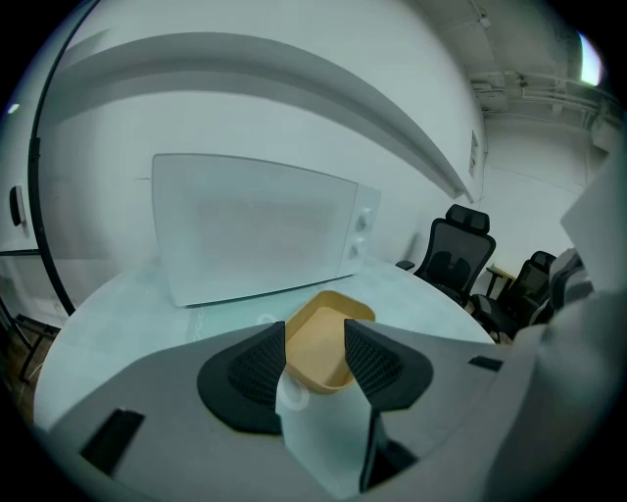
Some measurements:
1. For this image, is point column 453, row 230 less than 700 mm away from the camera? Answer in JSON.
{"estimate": false}
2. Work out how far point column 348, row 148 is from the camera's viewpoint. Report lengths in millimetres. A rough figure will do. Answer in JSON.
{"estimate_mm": 623}
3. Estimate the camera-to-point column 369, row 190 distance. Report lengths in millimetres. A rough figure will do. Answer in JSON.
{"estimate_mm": 320}
